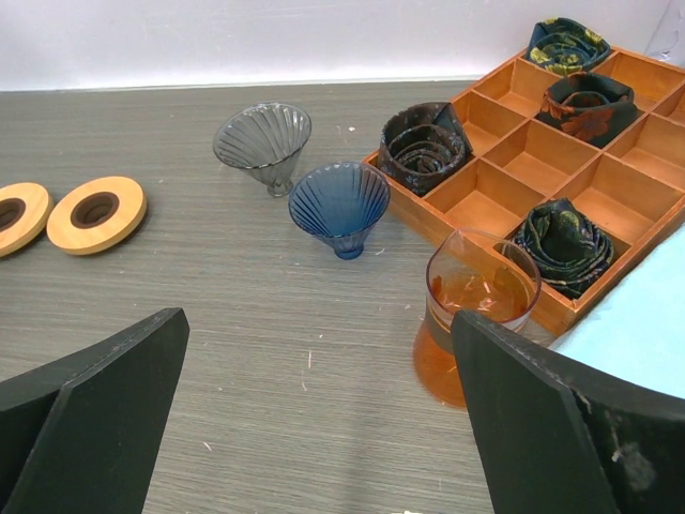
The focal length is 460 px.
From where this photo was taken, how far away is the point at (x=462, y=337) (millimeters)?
I'd estimate 140 millimeters.
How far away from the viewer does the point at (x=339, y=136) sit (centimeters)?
About 61.0 centimeters from the camera.
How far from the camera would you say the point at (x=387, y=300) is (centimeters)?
Approximately 45.0 centimeters.
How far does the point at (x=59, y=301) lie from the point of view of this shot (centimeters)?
Maybe 50.0 centimeters.
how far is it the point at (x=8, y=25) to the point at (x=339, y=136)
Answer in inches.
Looks like 23.3 inches.
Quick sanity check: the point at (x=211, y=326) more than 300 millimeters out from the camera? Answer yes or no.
yes
